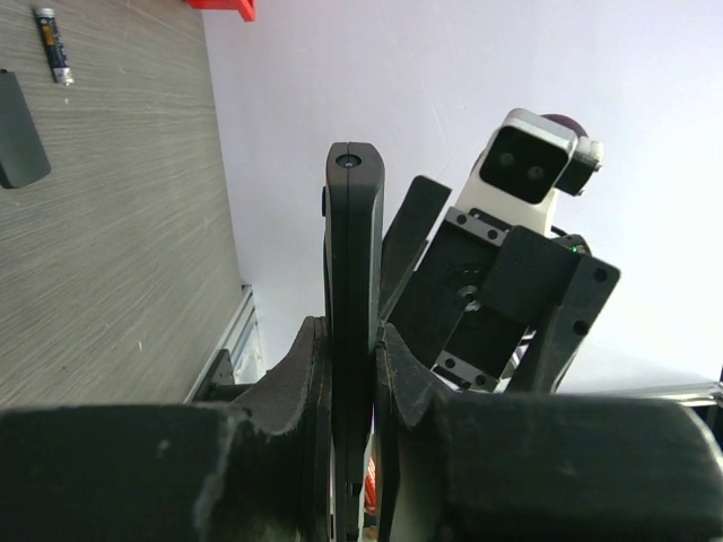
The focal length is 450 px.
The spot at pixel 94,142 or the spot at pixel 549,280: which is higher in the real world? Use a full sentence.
The one that's higher is the spot at pixel 549,280.
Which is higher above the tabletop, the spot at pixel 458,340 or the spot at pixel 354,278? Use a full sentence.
Of the spot at pixel 458,340 and the spot at pixel 354,278, the spot at pixel 458,340 is higher.
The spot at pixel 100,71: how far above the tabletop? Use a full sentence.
The spot at pixel 100,71 is 0.0 in above the tabletop.
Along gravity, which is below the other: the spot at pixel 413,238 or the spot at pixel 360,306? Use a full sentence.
The one that's lower is the spot at pixel 360,306.
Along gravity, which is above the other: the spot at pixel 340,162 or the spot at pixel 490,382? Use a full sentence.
The one that's higher is the spot at pixel 490,382.
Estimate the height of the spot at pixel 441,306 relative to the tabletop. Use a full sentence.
Measured up from the tabletop, the spot at pixel 441,306 is at 9.1 in.
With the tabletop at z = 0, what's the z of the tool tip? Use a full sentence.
To bring its tips level with the tabletop, the hand must descend 7.1 in.
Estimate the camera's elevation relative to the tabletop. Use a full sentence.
The lens's height over the tabletop is 7.1 in.
